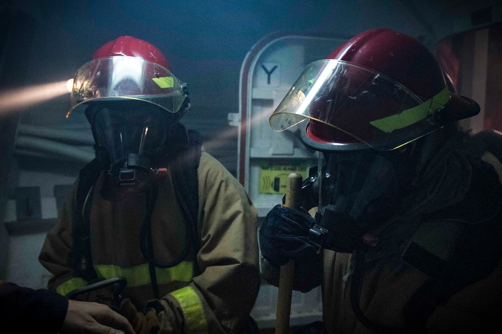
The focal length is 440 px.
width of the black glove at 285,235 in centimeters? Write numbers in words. eleven centimetres
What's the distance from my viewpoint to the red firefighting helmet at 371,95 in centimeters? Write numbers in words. seventy-six centimetres
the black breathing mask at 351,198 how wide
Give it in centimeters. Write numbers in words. sixteen centimetres
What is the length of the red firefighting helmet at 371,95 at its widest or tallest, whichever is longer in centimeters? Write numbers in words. thirty-five centimetres
